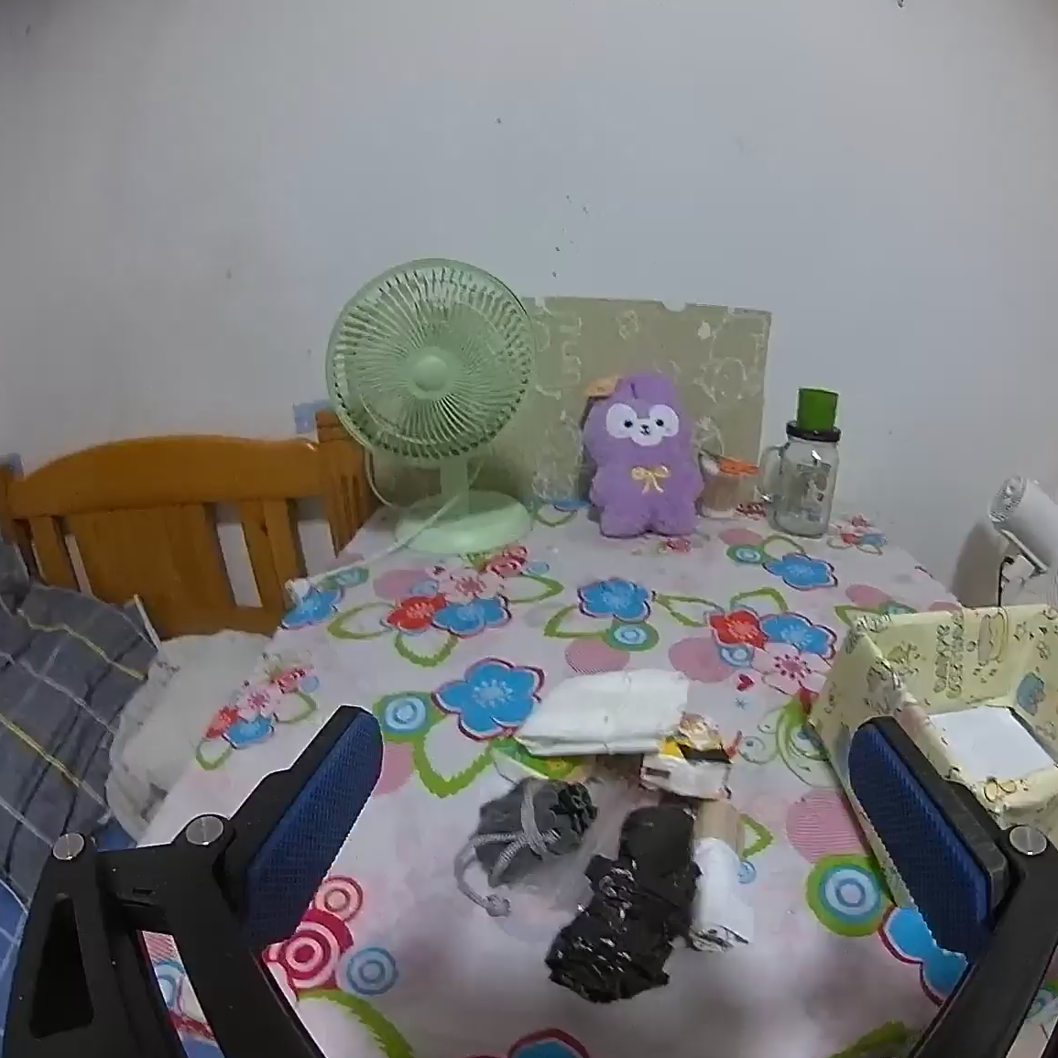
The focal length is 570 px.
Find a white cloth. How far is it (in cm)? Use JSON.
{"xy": [618, 710], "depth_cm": 31.1}
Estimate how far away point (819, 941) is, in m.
0.223
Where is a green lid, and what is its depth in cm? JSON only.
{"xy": [817, 404], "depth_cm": 65.6}
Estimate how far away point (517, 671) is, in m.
0.438
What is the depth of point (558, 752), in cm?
30.7
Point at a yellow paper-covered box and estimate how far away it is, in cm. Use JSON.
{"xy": [1020, 660], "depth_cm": 35.4}
